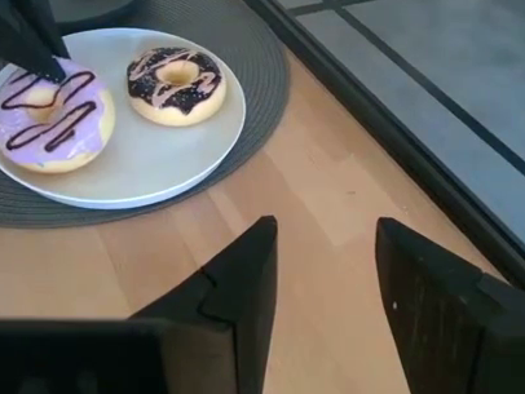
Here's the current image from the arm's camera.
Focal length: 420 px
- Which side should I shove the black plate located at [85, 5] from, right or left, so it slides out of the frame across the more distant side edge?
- Left
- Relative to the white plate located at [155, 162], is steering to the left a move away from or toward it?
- Toward
